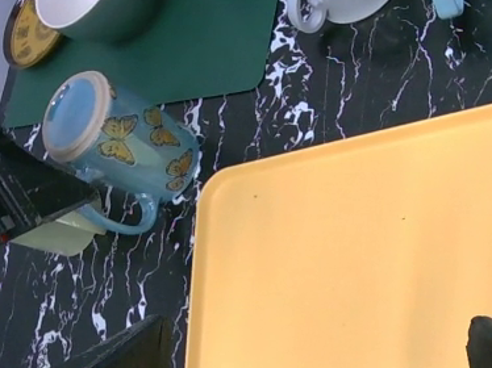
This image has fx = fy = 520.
Query: How far to the side of the end effector does the light blue cup at (121, 143) lie (millimeters)? Roughly is fine. Use a full sentence.
Result: Lining my fingers up with the light blue cup at (121, 143) takes a sideways move of 166 mm left.
Query: Along the approach axis only, how far from the fingertips to the light blue cup at (121, 143) (millimeters)? Roughly is fine. Use a full sentence.
Result: The forward distance from the fingertips along the tool axis to the light blue cup at (121, 143) is 271 mm.
Query: How far ahead, along the approach direction, is the handle at (313, 20) from the gripper fingers (millimeters)? Roughly is fine. Use a full sentence.
Result: Looking down the gripper's axis, the fingertips are behind the handle at (313, 20) by 366 mm.
Query: Need the left-right offset of the handle at (313, 20) wrt the fingertips. Answer in millimeters. Roughly is fine. Use a full sentence.
Result: Seen from the wrist camera, the handle at (313, 20) is offset from the fingertips by 5 mm left.
